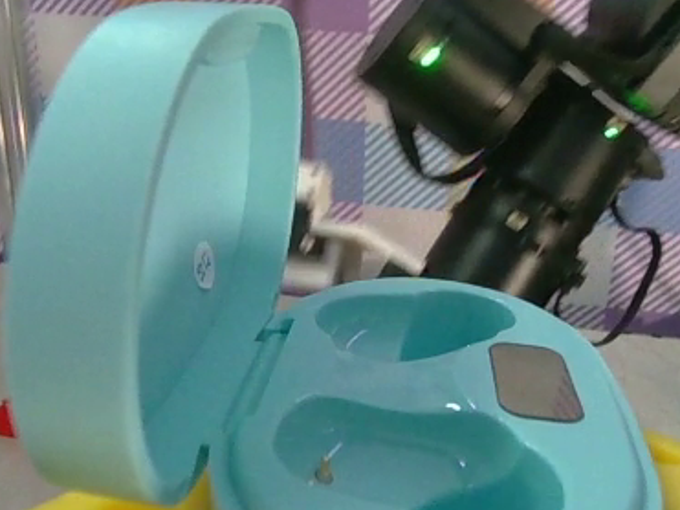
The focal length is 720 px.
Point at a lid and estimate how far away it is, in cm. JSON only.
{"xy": [131, 274], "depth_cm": 4.8}
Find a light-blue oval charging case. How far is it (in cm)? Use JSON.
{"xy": [427, 454], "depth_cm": 6.9}
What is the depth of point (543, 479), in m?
0.06
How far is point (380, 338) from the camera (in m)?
0.09
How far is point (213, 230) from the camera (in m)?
0.08
